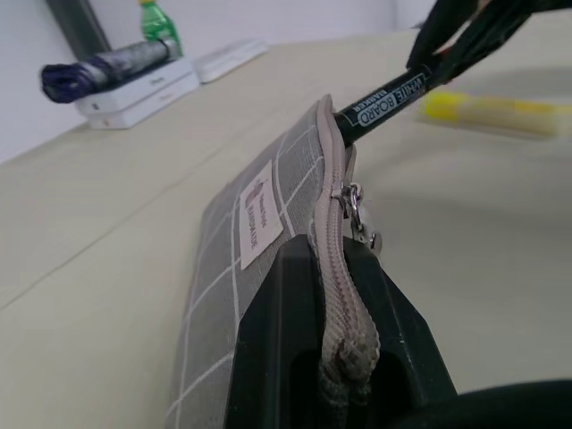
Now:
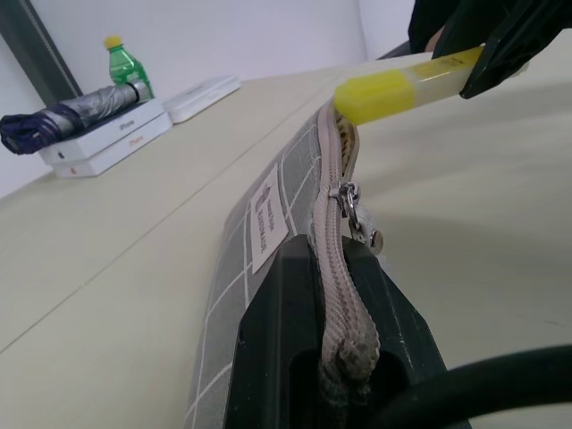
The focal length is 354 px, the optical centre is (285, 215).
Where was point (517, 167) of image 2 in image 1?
[527, 140]
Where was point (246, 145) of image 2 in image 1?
[271, 107]
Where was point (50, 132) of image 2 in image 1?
[86, 83]
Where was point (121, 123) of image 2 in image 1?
[152, 79]
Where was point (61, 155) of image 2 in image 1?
[95, 107]
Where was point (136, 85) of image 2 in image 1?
[166, 42]
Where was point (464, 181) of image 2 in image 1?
[474, 151]
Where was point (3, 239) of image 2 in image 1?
[43, 180]
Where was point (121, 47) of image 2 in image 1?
[153, 3]
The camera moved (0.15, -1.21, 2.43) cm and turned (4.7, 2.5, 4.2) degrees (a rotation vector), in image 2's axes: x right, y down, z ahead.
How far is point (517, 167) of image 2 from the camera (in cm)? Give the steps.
Match in image 1: (527, 140)
Lens distortion: small
Corrected for the turn = (527, 140) rotated by (-4.7, -2.5, -4.2) degrees = (497, 155)
Shift in x = 497 - 517 = -20 px
Pixels from centre = 497 - 285 = 212 px
Depth = (focal length · move right - pixels from centre · move ahead) / shift = (354 · 0.15 - 212 · 2.43) / (-20) = (53.1 - 515.16) / (-20) = -462.06 / (-20) = 23.1 cm
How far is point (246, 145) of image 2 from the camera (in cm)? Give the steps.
Match in image 1: (271, 107)
Lens distortion: small
Corrected for the turn = (271, 107) rotated by (-4.7, -2.5, -4.2) degrees = (249, 140)
Shift in y = 140 - 145 = -5 px, too small to triangulate
Depth ≈ 42.0 cm
